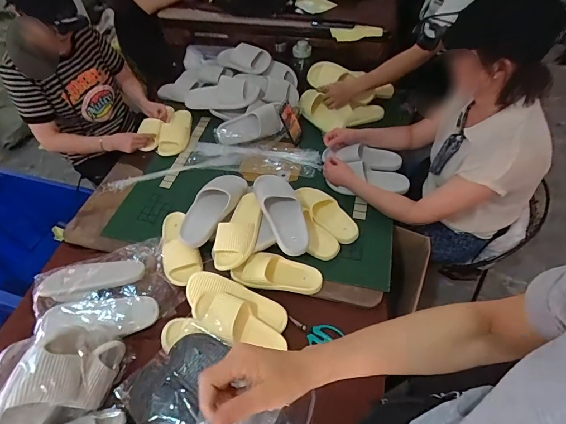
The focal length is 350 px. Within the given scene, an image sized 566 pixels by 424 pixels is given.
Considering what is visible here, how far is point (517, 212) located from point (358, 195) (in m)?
0.493

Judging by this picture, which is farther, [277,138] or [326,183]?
[277,138]

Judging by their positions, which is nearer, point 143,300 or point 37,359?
point 37,359

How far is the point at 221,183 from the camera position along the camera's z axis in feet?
3.666

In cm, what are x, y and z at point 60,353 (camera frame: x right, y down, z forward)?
(-45.1, 28.7, 71.2)

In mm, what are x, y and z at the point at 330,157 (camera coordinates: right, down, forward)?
(176, -205, 1313)

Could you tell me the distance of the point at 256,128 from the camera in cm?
135.5

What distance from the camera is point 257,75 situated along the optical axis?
1.484m

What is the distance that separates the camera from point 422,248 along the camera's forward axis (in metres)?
1.198

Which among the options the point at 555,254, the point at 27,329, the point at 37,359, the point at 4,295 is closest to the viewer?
the point at 37,359

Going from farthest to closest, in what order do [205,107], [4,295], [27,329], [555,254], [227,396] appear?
1. [555,254]
2. [205,107]
3. [4,295]
4. [27,329]
5. [227,396]

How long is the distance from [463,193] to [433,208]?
92 mm

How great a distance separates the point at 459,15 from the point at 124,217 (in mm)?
1134

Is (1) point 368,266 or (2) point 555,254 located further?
(2) point 555,254

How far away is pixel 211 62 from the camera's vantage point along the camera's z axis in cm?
160.5

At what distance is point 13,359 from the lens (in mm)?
710

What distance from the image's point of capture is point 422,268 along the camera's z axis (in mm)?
1220

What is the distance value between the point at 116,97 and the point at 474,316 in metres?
1.595

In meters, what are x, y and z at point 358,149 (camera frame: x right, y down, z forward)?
(0.278, -0.231, 1.305)

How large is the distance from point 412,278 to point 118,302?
0.937m

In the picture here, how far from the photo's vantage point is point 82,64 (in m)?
1.387

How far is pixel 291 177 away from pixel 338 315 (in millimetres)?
542

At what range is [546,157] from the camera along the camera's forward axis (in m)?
0.907
